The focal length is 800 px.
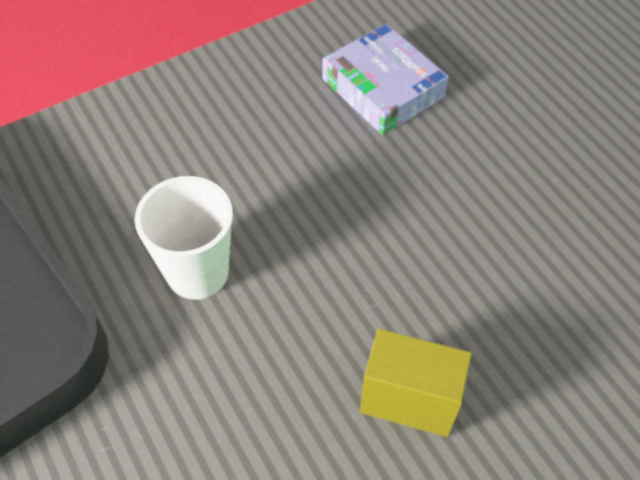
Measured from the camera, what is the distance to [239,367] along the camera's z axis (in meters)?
0.596

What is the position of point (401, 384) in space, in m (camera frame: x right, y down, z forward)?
(0.053, 0.094, 0.518)

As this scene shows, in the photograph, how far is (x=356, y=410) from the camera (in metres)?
0.578

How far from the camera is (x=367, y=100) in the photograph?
0.706 m

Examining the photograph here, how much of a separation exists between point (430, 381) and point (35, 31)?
1908 mm

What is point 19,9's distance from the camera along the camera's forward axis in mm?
2158

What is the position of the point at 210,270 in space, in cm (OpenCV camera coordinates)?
(-8.1, 2.3, 58.8)

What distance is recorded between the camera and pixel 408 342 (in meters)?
0.534

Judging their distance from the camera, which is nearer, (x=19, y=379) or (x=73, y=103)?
(x=19, y=379)

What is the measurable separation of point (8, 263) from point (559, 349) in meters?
0.439

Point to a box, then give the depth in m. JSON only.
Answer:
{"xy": [414, 382], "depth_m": 0.519}

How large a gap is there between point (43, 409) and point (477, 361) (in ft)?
1.033

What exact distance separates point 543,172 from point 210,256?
31.0 cm

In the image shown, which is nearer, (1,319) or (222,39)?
(1,319)

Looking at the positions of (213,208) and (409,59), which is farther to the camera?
(409,59)

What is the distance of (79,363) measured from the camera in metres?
0.553

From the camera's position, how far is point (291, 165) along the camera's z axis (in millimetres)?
699

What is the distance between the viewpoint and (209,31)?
211.5cm
